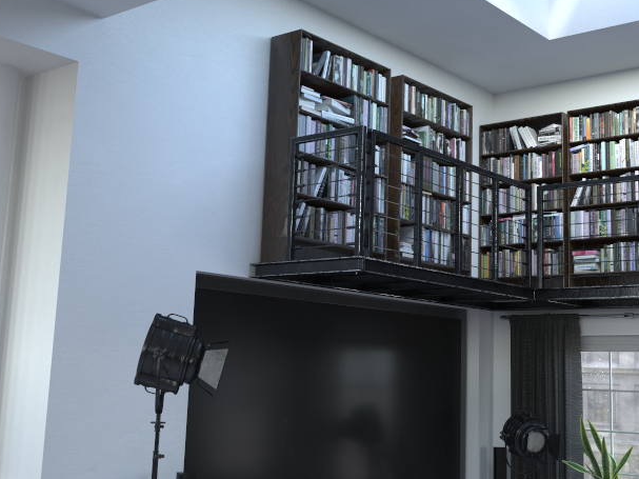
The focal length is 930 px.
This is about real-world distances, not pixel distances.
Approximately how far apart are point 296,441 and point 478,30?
3.46m

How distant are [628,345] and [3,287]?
5.07 metres

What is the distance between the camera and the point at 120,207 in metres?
5.54

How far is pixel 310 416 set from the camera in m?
6.83

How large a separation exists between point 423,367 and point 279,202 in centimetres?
240

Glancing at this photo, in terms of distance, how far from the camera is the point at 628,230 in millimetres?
7602

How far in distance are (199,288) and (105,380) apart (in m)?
0.97

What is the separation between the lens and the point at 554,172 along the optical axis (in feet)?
26.7

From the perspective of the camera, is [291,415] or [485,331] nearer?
[291,415]

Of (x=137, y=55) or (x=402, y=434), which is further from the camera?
(x=402, y=434)

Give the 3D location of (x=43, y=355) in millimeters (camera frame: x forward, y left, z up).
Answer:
(5202, 1497, -627)

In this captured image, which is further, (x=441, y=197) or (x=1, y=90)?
(x=441, y=197)

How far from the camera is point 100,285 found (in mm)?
5408

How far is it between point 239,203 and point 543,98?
12.0 feet

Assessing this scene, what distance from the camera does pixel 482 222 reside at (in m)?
8.58

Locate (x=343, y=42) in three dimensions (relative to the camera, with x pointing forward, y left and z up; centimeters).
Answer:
(723, -19, 154)

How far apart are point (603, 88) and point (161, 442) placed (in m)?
5.00

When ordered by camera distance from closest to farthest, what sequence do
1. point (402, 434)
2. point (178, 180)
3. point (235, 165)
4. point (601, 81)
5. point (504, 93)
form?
point (178, 180) < point (235, 165) < point (402, 434) < point (601, 81) < point (504, 93)

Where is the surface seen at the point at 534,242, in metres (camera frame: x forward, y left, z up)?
(8.13, -1.89, -0.03)

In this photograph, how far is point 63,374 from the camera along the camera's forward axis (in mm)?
5199

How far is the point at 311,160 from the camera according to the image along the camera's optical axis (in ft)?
21.5

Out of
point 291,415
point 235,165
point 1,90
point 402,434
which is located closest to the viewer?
point 1,90

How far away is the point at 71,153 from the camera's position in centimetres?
531
